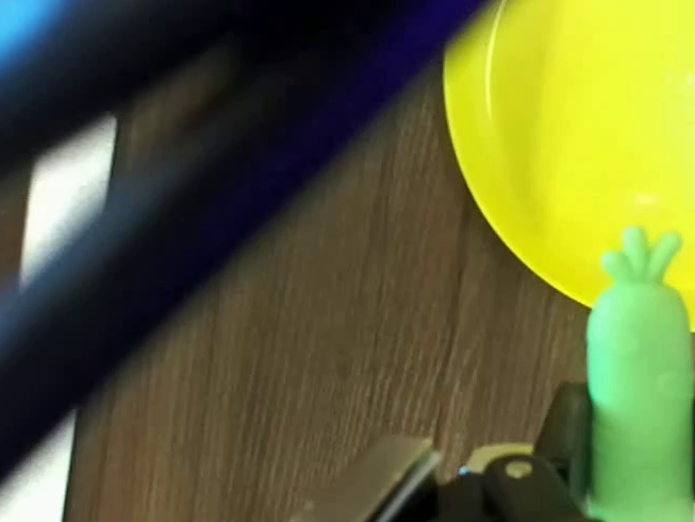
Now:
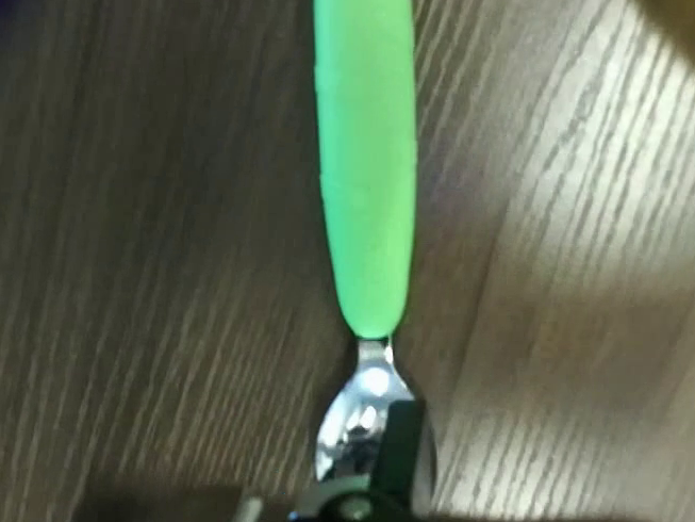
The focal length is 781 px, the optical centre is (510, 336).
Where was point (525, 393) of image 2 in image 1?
hidden
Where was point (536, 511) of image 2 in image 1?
out of view
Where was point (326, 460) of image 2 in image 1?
out of view
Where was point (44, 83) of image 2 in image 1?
[198, 349]
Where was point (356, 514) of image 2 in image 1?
on the gripper
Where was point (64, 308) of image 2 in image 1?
[213, 466]
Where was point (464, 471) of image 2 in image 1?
out of view
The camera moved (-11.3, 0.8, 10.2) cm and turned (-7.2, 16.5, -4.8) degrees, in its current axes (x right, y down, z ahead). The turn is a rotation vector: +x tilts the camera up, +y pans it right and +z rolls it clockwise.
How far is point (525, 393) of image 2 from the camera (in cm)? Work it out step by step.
In image 1: hidden, so can't triangulate
Depth by eye ≈ 20.6 cm
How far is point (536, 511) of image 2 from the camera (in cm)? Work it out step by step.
In image 1: out of view, so can't triangulate
Depth by eye ≈ 21.4 cm
